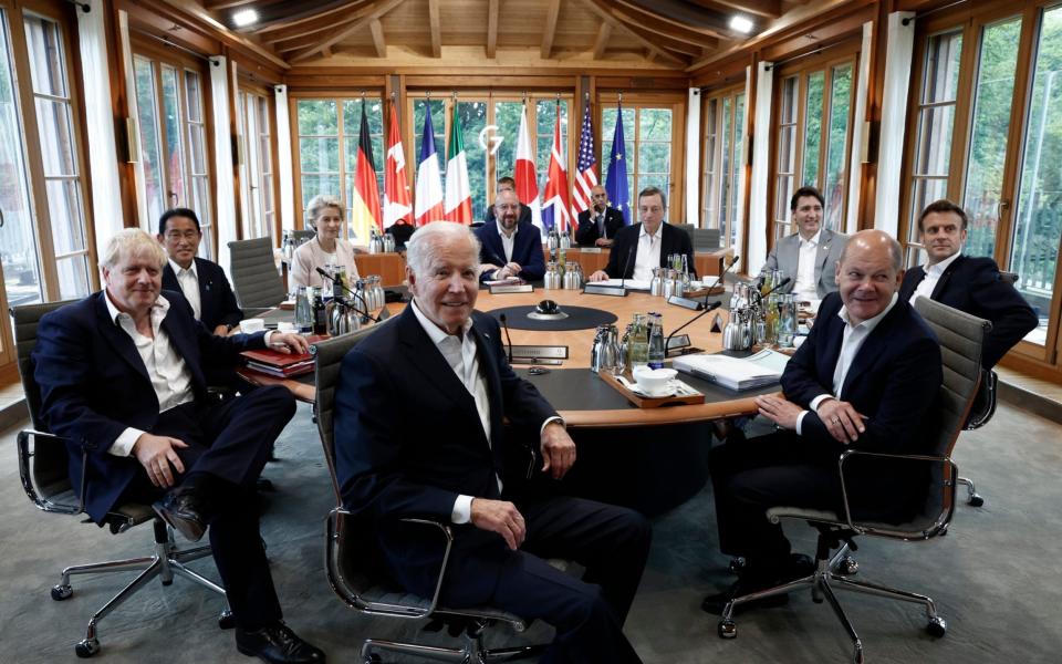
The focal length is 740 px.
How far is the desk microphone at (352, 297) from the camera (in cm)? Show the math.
Edges: (316, 267), (377, 322)
Actual size parallel to the image plane ≈ 33.3 cm
Size in pixels = √((377 − 316)² + (322 − 267)²) = 82 px
Distance from the camera = focal length × actual size ÷ size in pixels = 740 × 33.3 ÷ 82 = 300.5 cm
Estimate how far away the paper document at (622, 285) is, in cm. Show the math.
Edges: (587, 283), (650, 287)
Actual size parallel to the image plane ≈ 36.3 cm
Size in pixels = √((650 − 587)² + (287 − 283)²) = 63 px
Distance from the camera = focal length × actual size ÷ size in pixels = 740 × 36.3 ÷ 63 = 426.4 cm
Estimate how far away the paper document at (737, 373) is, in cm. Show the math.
Edges: (672, 365), (788, 359)
Actual size parallel to the image plane ≈ 38.2 cm
Size in pixels = √((788 − 672)² + (365 − 359)²) = 116 px
Distance from the camera = focal length × actual size ÷ size in pixels = 740 × 38.2 ÷ 116 = 243.7 cm
